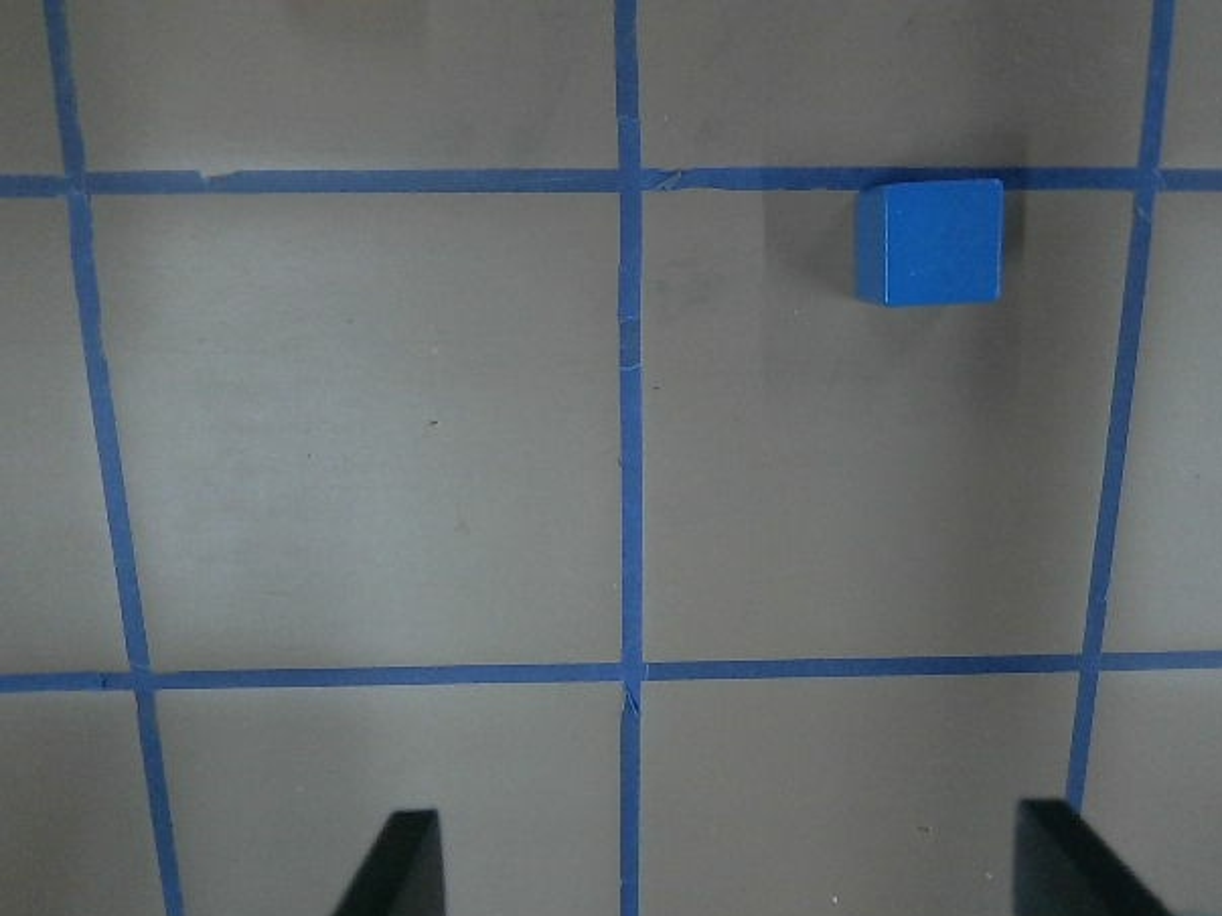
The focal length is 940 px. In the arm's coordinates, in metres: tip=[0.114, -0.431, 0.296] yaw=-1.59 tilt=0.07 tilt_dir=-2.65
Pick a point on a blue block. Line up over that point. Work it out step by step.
Blue block: at (929, 238)
Going straight down, the gripper lands at: (656, 498)
Offset right in the image ~ 0.112 m
Offset up in the image ~ 0.116 m
Image right, in the arm's axes = (cos(yaw), sin(yaw)) = (cos(-1.59), sin(-1.59)) = (-0.019, -1.000)
Image up, in the arm's axes = (-sin(yaw), cos(yaw)) = (1.000, -0.019)
Move = offset right * image right + offset up * image up = 0.112 * (-0.019, -1.000) + 0.116 * (1.000, -0.019) = (0.114, -0.114) m
Target = tip + move = (0.114, -0.431) + (0.114, -0.114) = (0.228, -0.545) m
Distance to move = sqrt(0.114**2 + (-0.114)**2) = 0.161 m
Lined up before moving (within 0.02 m)? 0.161 >= 0.02, so no
